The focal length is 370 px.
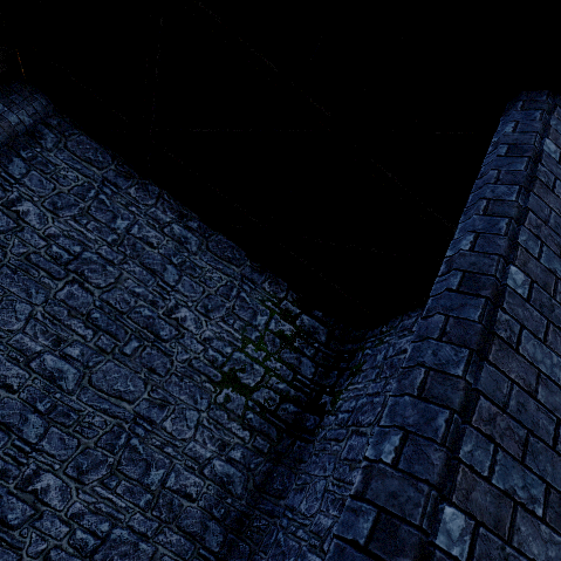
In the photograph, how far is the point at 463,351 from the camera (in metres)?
2.03

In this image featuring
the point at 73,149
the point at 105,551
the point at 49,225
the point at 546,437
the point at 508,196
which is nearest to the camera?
the point at 546,437

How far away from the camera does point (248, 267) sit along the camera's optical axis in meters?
8.58

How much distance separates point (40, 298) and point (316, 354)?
550cm

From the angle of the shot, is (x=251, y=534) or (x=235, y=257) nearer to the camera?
(x=251, y=534)

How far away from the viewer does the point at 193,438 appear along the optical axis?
699 centimetres

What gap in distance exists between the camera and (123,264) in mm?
7605

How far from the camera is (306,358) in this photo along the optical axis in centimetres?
832

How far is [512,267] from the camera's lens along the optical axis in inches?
91.5

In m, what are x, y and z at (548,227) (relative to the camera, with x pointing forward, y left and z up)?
(2.63, -1.93, 0.38)

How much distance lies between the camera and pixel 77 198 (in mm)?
7718

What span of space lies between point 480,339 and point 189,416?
6.18 metres

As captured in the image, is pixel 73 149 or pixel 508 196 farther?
pixel 73 149

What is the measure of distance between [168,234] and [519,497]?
7.58 meters

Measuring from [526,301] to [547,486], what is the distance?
1025 millimetres

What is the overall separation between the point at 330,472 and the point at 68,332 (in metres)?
5.13

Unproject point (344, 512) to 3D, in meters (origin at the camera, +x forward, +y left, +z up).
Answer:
(1.78, -0.31, -1.12)

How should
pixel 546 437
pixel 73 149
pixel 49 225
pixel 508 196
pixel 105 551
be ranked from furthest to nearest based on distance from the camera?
1. pixel 73 149
2. pixel 49 225
3. pixel 105 551
4. pixel 508 196
5. pixel 546 437

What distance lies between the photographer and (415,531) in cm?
157

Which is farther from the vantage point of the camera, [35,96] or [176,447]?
[35,96]

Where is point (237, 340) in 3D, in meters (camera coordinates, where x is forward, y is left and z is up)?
(7.91, 0.90, -1.27)

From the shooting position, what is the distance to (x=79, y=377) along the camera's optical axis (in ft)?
21.9

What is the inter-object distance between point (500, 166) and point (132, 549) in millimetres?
7430
